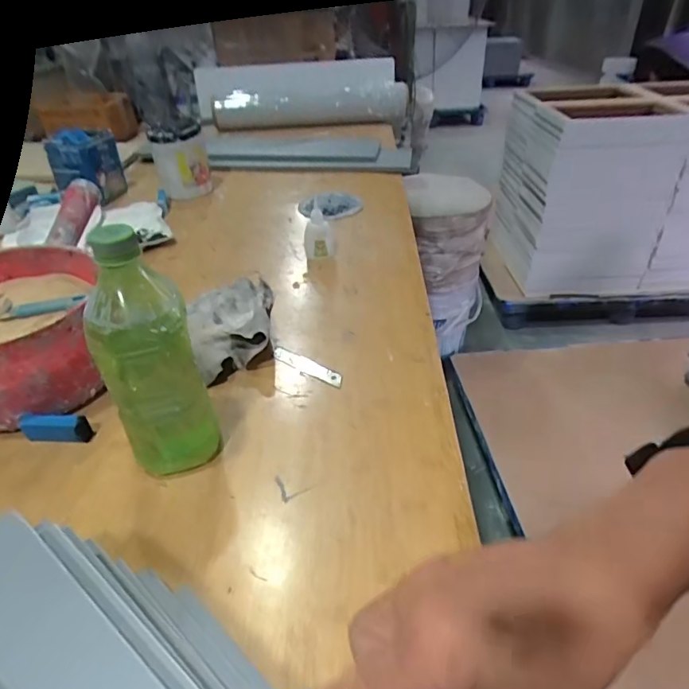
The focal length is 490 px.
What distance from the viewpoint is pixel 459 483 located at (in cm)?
42.0

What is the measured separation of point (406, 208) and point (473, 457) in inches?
31.09

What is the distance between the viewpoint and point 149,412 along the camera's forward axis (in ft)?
1.270

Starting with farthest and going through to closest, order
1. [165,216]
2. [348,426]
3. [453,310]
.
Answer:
[453,310]
[165,216]
[348,426]

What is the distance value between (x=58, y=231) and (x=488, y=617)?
1.973 feet

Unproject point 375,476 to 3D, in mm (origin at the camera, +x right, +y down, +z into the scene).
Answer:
(26, 113, 423)

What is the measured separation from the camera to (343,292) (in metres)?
0.668

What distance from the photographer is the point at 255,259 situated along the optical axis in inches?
29.00

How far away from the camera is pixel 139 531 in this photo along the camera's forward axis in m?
0.392

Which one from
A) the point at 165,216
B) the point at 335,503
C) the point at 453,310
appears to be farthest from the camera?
the point at 453,310

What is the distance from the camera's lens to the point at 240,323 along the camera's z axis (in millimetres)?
618

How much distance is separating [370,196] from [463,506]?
0.640 m

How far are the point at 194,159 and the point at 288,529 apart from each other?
76.0 cm

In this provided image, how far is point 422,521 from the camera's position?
0.390 meters

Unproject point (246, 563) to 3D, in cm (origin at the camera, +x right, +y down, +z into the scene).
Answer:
(-7.4, 16.4, 36.9)

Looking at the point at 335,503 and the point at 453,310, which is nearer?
the point at 335,503

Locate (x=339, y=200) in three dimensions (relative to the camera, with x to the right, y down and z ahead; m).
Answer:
(-0.009, -0.261, 0.889)

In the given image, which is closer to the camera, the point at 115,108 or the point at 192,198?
the point at 192,198

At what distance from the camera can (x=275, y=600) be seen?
34.6cm

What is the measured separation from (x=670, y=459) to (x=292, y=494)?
0.924 ft

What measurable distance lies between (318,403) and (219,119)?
106.3 cm

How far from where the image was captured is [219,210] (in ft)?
3.035

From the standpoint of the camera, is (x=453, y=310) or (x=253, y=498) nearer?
(x=253, y=498)
